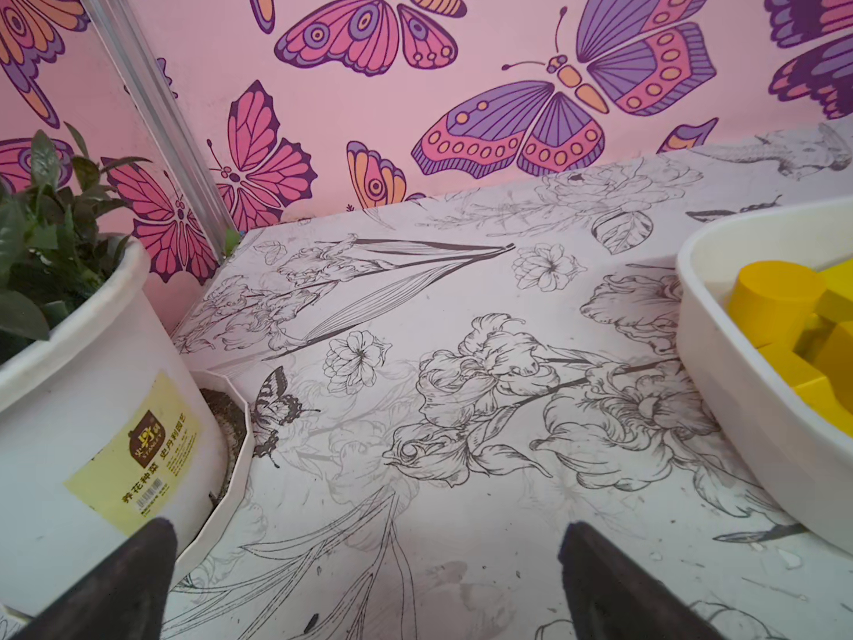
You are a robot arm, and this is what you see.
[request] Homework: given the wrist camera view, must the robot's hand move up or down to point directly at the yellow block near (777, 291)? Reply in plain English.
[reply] Judging by the wrist camera, the tool tip reaches alignment with the yellow block near (777, 291) by moving up.
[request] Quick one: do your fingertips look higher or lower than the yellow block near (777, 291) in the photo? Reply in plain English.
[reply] The fingertips are lower in the photo.
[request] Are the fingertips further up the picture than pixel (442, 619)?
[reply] Yes.
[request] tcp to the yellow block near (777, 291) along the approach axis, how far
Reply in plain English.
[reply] Only counting the approach direction, the yellow block near (777, 291) is forward of the fingertip plane by 10.3 cm.
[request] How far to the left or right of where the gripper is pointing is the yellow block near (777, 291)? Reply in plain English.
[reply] The horizontal offset in the image from the tool tip to the yellow block near (777, 291) is 18.7 cm to the right.
